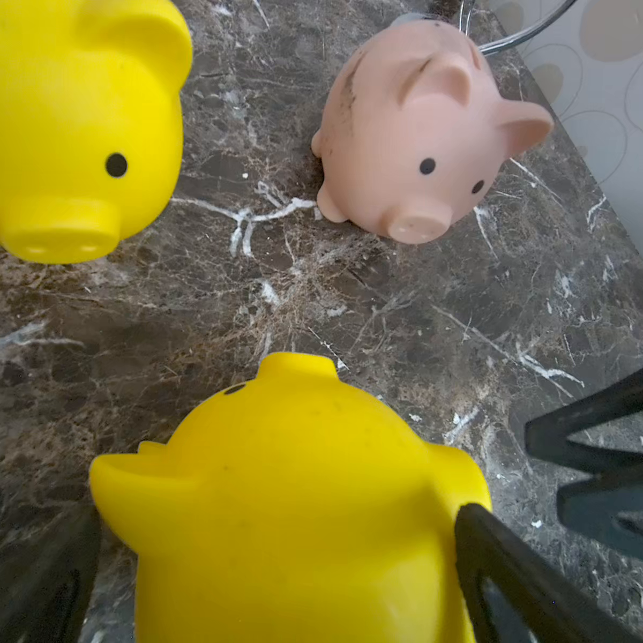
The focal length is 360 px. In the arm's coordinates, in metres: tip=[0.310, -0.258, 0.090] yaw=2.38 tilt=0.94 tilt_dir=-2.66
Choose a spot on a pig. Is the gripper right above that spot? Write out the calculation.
Pig: at (20, 105)
Going straight down, the gripper lands at: (275, 524)
Gap right in the picture: about -0.078 m
Gap up in the picture: about 0.097 m
Picture right, in the arm's axes = (cos(yaw), sin(yaw)) = (cos(2.38), sin(2.38)) = (-0.724, 0.690)
Picture up, in the arm's axes = (-sin(yaw), cos(yaw)) = (-0.690, -0.724)
Move = gap right * picture right + gap up * picture up = -0.078 * (-0.724, 0.690) + 0.097 * (-0.690, -0.724) = (-0.010, -0.124) m
Goal = tip + move = (0.310, -0.258) + (-0.010, -0.124) = (0.300, -0.382) m
Distance to move = sqrt((-0.010)^2 + (-0.124)^2) = 0.124 m
Lined up (within 0.02 m)? 0.124 >= 0.02, so no
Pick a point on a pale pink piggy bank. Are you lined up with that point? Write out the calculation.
Pale pink piggy bank: at (413, 143)
Going straight down, the gripper lands at: (275, 524)
Gap right in the picture: about 0.075 m
Gap up in the picture: about 0.155 m
Picture right, in the arm's axes = (cos(yaw), sin(yaw)) = (cos(2.38), sin(2.38)) = (-0.724, 0.690)
Picture up, in the arm's axes = (-sin(yaw), cos(yaw)) = (-0.690, -0.724)
Move = gap right * picture right + gap up * picture up = 0.075 * (-0.724, 0.690) + 0.155 * (-0.690, -0.724) = (-0.161, -0.060) m
Goal = tip + move = (0.310, -0.258) + (-0.161, -0.060) = (0.149, -0.318) m
Distance to move = sqrt((-0.161)^2 + (-0.060)^2) = 0.172 m
Lined up (within 0.02 m)? 0.172 >= 0.02, so no
